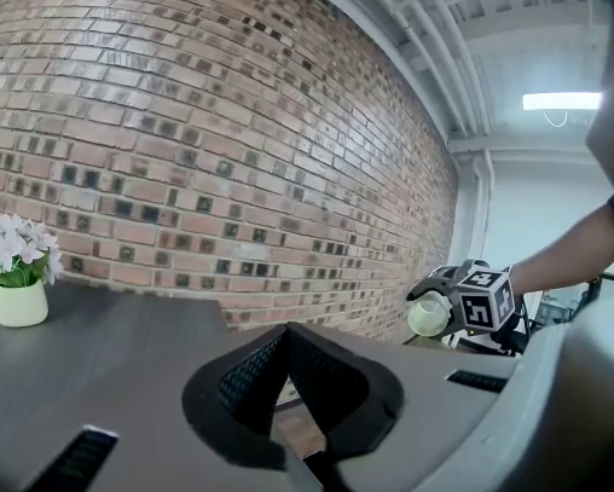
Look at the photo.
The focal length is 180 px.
### If you measured from the camera, would the spot at pixel (162, 329) or the spot at pixel (436, 242) be closer?
The spot at pixel (162, 329).

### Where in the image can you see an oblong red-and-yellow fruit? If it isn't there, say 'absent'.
absent

### Point to any cup. If it isn't there, say 'absent'.
(429, 316)

